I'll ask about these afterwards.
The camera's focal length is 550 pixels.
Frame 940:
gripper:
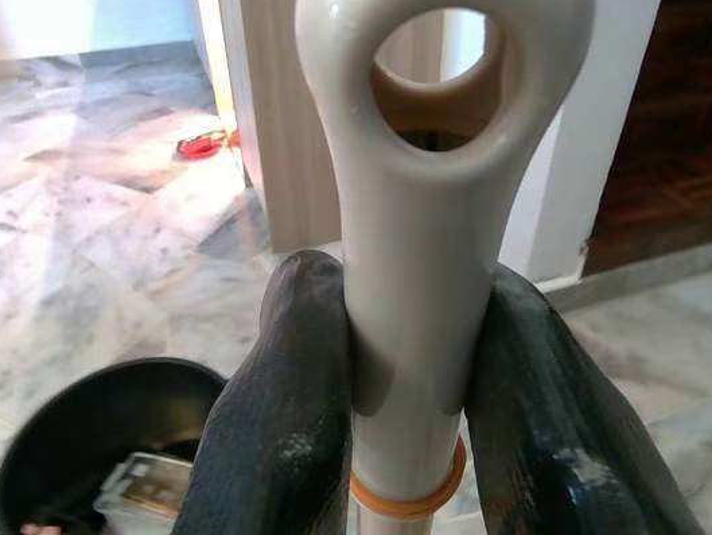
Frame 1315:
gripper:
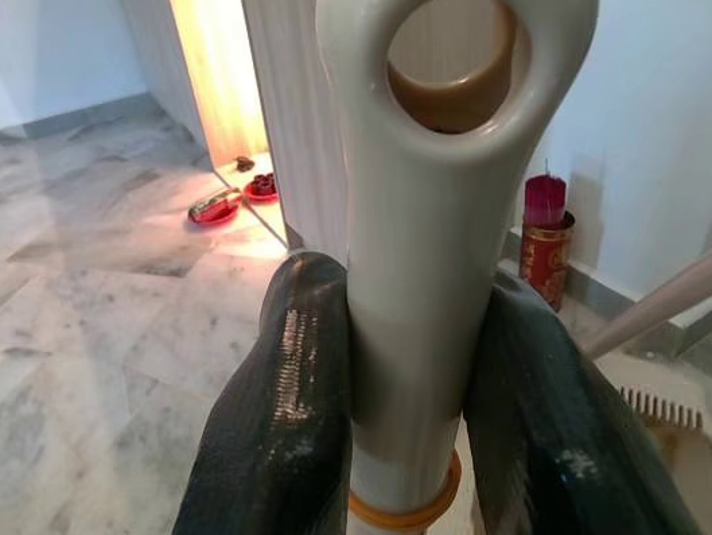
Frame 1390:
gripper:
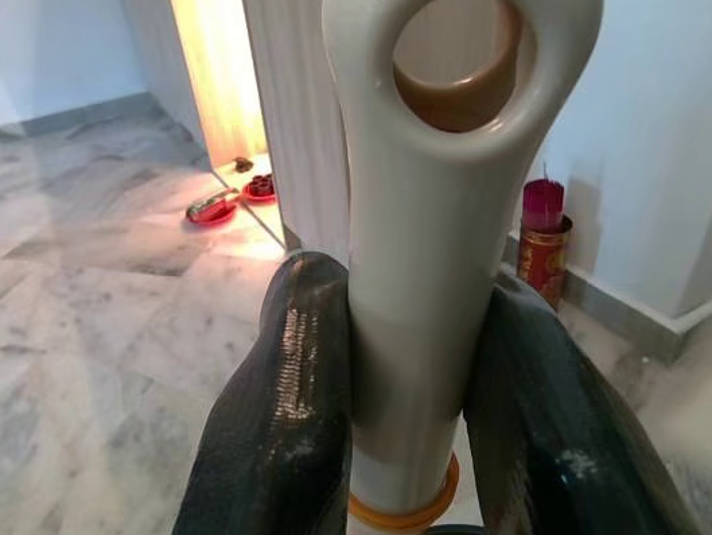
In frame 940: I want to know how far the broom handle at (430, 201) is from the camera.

About 0.061 meters.

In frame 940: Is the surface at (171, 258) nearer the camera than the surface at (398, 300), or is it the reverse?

The surface at (398, 300).

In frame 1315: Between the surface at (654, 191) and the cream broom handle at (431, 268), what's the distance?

About 1.009 meters.

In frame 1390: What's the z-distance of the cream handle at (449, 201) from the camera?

About 0.064 meters.

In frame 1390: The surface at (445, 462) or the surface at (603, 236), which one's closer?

The surface at (445, 462).

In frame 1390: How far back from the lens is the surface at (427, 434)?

About 0.092 meters.

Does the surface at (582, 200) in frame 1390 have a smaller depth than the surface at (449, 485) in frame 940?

No.

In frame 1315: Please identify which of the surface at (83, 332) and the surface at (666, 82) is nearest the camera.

The surface at (666, 82).

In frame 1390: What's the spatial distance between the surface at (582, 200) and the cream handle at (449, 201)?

About 1.104 meters.

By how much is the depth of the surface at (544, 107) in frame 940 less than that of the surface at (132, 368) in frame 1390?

1.071 meters.

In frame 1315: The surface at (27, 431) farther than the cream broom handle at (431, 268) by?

About 0.963 meters.

